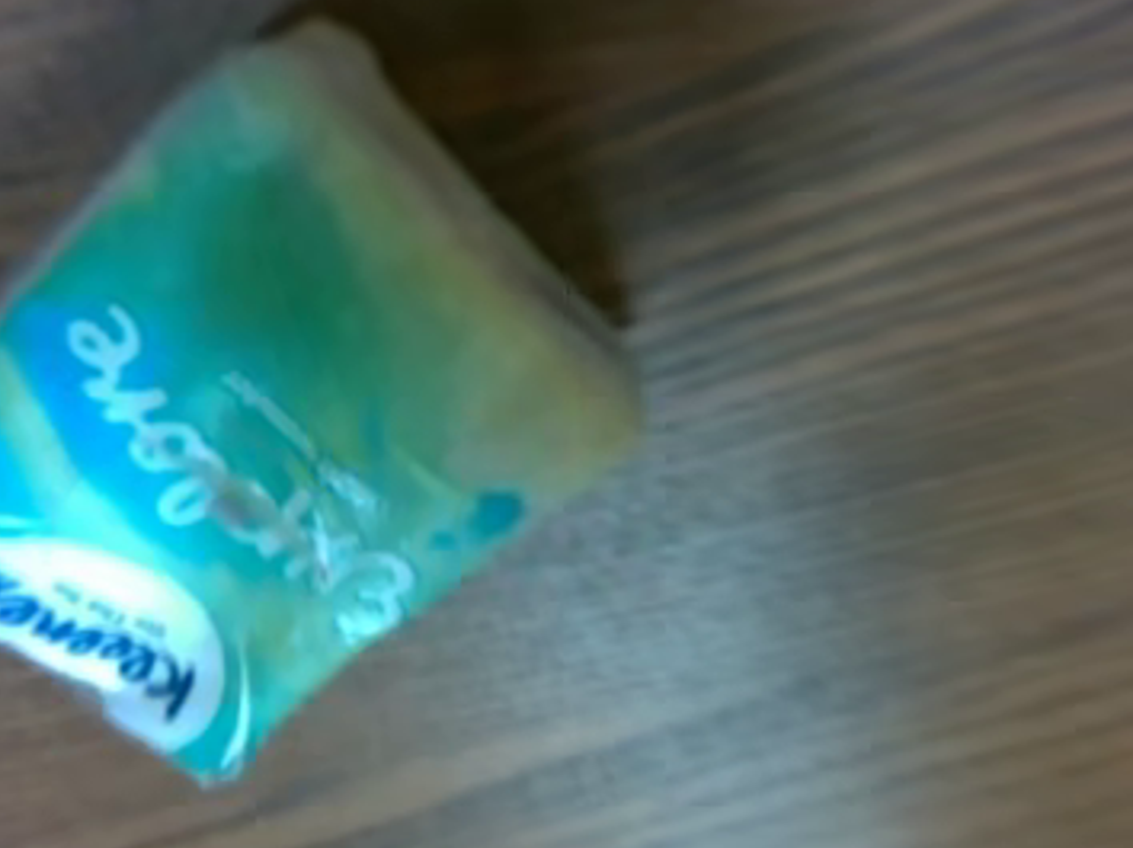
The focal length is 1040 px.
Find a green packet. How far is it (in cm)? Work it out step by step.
Pixel: (292, 385)
Opposite edges: (55, 244), (392, 630)
Size in pixels = sqrt((392 - 55)^2 + (630 - 244)^2) = 512 px
True size: about 4.7 cm
Distance = focal length * true size / size in pixels = 1040 * 4.7 / 512 = 9.5 cm
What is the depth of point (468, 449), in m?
0.102
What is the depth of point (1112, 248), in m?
0.126
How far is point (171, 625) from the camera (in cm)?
10.3
